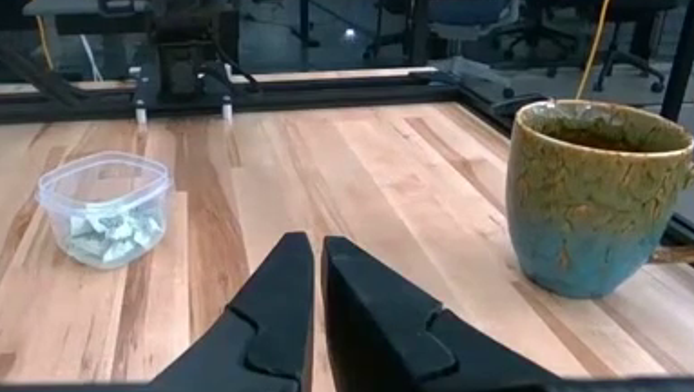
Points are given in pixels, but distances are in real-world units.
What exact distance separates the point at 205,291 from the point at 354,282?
0.33 m

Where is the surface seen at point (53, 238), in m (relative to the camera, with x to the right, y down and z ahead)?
(-0.231, 0.034, 0.440)

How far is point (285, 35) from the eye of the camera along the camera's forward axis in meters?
3.86

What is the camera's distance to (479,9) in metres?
2.79

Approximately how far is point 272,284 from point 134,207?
35.2 cm

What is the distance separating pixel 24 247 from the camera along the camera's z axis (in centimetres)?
42.6

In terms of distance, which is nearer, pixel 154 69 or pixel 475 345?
pixel 475 345

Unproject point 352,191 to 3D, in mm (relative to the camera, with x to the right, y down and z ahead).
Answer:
(3, -5, 550)

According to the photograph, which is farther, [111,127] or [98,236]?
[111,127]

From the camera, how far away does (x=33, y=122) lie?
673 millimetres

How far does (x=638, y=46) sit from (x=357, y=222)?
375.0 cm

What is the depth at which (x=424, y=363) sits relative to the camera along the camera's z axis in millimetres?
64

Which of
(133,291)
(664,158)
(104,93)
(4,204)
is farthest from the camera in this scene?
(104,93)

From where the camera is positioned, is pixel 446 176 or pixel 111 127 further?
pixel 111 127

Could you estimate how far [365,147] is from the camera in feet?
2.13

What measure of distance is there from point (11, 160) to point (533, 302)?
0.51 metres

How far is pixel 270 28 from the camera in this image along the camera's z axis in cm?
387.1

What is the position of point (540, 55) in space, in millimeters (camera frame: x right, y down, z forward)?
(1197, -886, 3817)

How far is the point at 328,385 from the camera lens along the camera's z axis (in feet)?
1.09

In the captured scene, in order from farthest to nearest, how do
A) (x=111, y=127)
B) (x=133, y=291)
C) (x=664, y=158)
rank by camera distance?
(x=111, y=127) > (x=133, y=291) > (x=664, y=158)

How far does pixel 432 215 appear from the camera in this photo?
518mm

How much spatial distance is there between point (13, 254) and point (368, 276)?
1.359 ft

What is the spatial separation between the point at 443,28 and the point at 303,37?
1.08 meters
